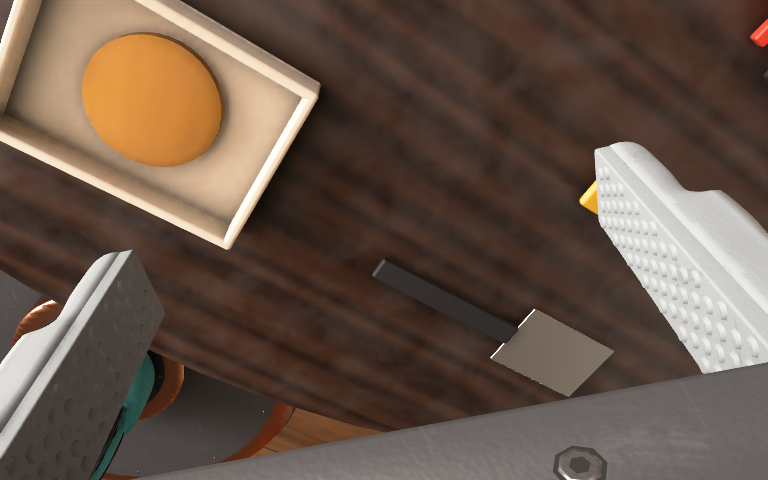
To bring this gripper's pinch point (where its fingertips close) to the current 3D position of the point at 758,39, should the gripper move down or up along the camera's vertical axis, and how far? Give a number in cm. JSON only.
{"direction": "up", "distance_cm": 14.4}

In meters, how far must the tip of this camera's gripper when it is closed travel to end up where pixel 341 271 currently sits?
0.406

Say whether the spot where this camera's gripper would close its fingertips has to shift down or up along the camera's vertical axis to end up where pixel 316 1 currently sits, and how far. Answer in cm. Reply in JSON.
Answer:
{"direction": "up", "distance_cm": 16.8}

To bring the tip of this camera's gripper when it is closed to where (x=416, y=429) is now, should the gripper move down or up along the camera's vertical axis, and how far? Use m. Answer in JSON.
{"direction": "down", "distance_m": 0.021}

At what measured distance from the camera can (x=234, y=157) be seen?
0.494 m

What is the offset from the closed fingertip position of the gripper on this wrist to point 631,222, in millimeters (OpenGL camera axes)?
(53, 2, 28)

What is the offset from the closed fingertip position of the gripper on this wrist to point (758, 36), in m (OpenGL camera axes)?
(0.274, 0.146, -0.299)

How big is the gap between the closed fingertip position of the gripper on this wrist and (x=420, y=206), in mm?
376

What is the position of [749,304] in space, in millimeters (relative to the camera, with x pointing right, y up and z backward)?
(52, -9, -89)

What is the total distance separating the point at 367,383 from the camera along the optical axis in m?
0.622

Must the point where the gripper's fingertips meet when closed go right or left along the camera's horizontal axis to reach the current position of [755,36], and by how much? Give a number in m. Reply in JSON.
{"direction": "right", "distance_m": 0.273}

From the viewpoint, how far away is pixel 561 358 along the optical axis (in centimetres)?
61.0

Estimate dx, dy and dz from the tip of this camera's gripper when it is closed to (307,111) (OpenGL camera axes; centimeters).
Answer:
(-5.1, 9.1, -29.6)

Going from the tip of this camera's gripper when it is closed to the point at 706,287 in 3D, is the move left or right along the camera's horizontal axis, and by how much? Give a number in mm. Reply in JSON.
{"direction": "right", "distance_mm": 54}

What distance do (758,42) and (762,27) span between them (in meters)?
0.011

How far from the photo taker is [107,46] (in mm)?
439

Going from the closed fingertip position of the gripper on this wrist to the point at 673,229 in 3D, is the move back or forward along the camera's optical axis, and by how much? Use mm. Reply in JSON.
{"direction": "back", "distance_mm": 44}
